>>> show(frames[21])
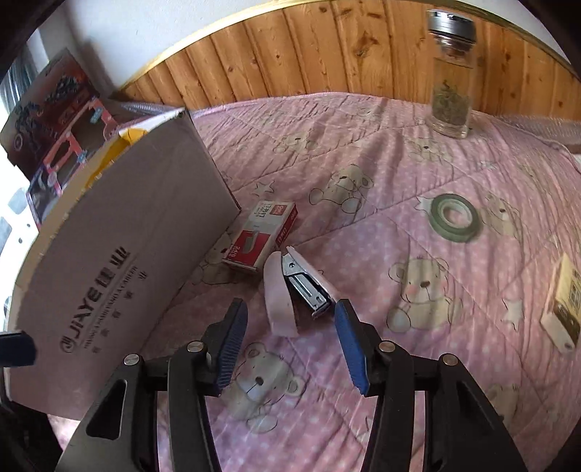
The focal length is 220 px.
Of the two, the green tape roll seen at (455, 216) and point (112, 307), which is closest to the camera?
point (112, 307)
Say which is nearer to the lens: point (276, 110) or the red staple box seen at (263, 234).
the red staple box seen at (263, 234)
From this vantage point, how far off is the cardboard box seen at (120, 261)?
5.0 in
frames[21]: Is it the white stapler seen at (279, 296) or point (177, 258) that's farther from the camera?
point (177, 258)
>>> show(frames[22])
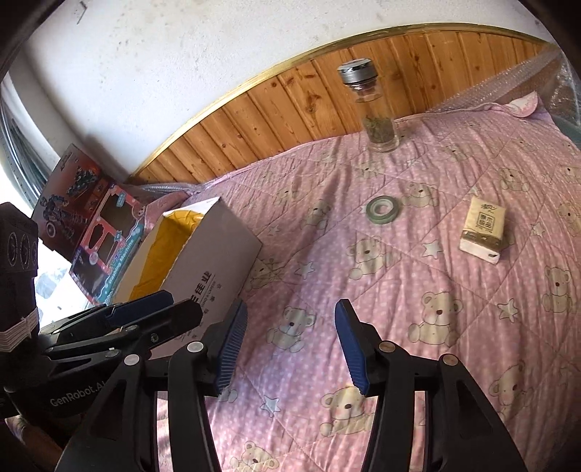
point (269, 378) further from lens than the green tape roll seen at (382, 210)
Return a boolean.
false
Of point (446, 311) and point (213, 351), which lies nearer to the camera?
point (213, 351)
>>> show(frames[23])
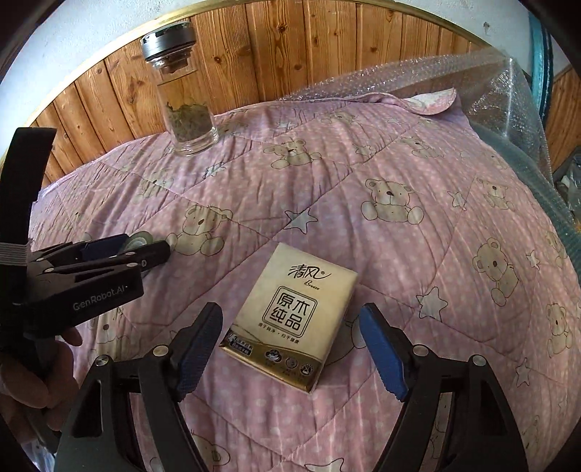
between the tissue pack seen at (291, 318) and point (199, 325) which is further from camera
the tissue pack seen at (291, 318)
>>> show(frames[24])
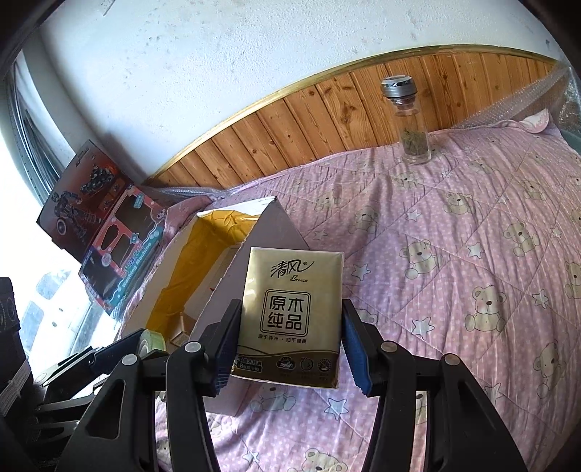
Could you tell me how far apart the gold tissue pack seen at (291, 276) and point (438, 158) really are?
18.0 in
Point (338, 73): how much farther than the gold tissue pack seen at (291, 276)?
11.4 in
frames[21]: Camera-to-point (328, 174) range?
8.8 in
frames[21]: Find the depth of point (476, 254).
5.3 in
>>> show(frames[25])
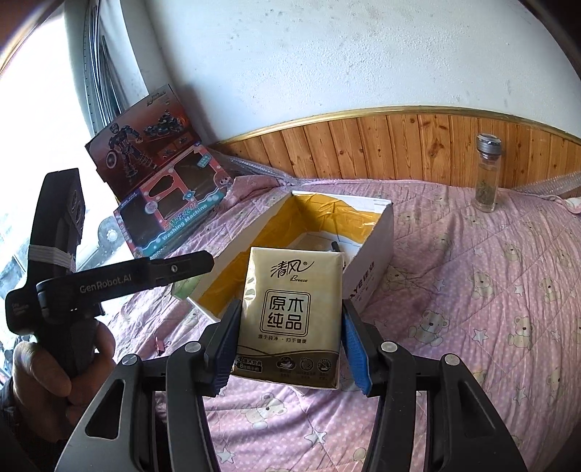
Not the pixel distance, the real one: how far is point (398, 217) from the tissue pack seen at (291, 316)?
18.6 in
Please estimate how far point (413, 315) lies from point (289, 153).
26.3 in
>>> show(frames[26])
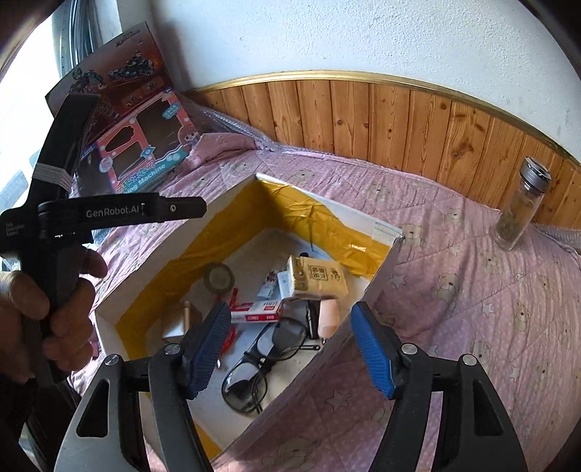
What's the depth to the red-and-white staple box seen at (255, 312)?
10.5 in
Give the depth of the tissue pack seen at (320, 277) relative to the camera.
10.8 in
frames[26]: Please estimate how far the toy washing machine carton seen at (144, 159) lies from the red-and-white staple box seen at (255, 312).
23.8 in
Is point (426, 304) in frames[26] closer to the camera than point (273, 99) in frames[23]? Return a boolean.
true
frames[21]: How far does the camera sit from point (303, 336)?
5.6 in
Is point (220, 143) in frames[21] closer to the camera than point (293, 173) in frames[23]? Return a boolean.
false
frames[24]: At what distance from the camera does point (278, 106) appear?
20.1 in
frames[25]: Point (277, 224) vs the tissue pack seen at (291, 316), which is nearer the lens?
the tissue pack seen at (291, 316)
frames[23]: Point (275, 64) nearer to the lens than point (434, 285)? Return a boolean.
false
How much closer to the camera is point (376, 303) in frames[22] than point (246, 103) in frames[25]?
17.9 in
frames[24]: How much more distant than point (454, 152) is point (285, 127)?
7.7 in
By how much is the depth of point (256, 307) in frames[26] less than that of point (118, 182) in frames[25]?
16.2 in
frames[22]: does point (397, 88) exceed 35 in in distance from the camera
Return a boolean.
false
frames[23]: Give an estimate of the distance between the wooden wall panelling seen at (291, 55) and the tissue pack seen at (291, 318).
15.7 in
